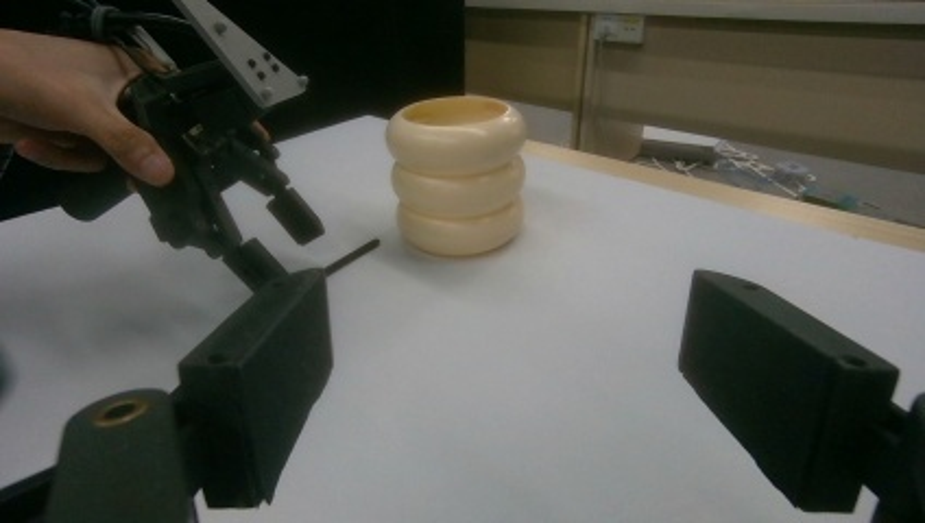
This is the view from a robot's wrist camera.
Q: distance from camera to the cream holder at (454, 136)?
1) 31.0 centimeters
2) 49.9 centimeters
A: 1
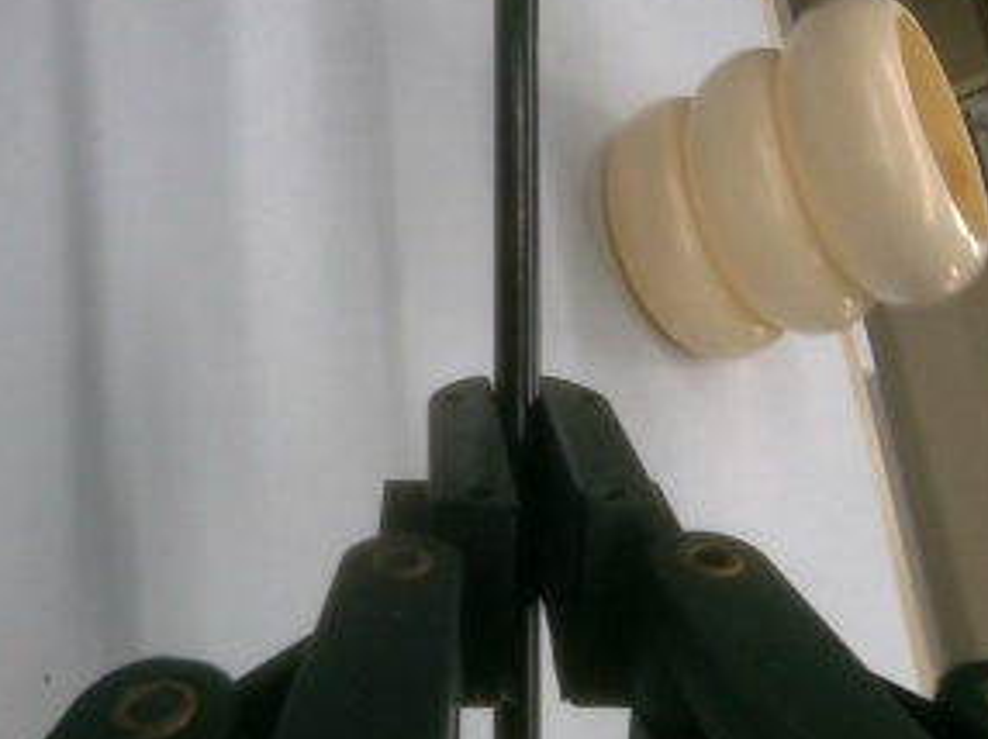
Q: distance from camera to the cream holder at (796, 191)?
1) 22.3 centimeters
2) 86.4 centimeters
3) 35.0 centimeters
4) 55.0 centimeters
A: 1
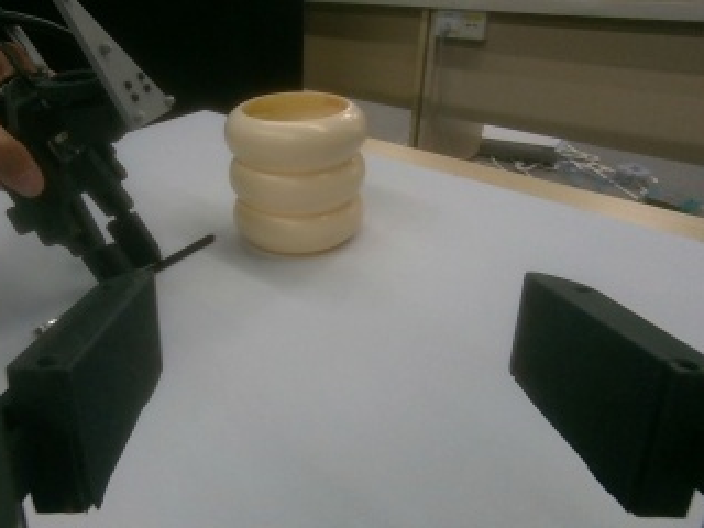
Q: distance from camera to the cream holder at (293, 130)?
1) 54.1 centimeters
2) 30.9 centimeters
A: 2
